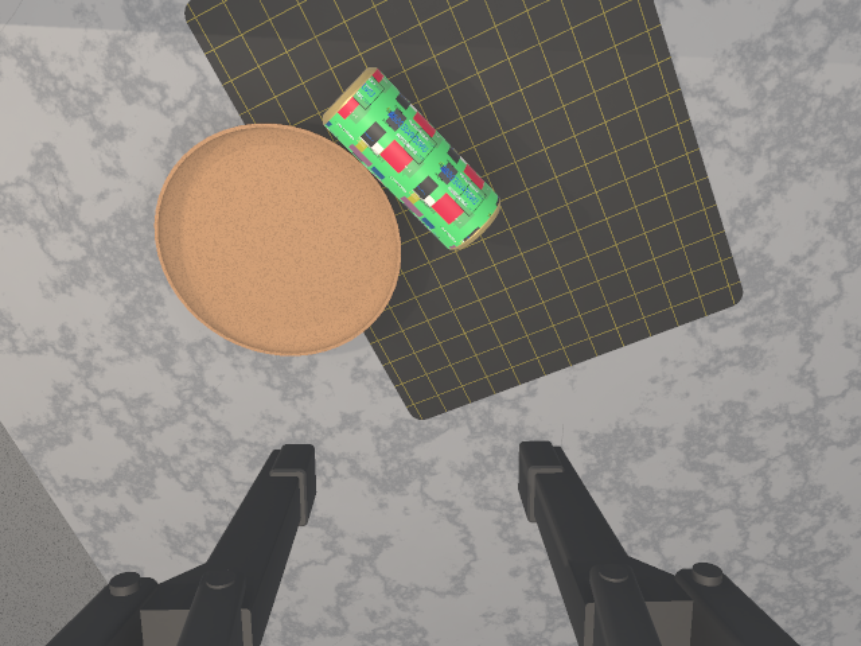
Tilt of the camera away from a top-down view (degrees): 27
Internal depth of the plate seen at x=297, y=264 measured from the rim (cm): 1.3
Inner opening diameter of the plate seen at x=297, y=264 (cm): 18.6
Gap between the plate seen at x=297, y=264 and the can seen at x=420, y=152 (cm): 0.6
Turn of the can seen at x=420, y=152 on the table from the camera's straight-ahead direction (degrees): 48
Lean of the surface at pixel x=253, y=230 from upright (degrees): 90
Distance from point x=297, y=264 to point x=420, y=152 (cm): 15.1
